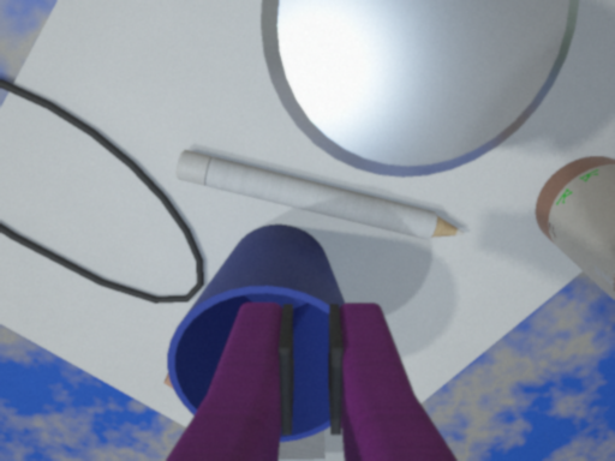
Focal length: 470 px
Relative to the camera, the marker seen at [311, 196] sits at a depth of 224 millimetres.
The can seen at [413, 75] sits 98 millimetres from the camera.
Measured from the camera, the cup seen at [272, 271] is 180 millimetres away.
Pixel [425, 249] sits 251 millimetres from the camera.
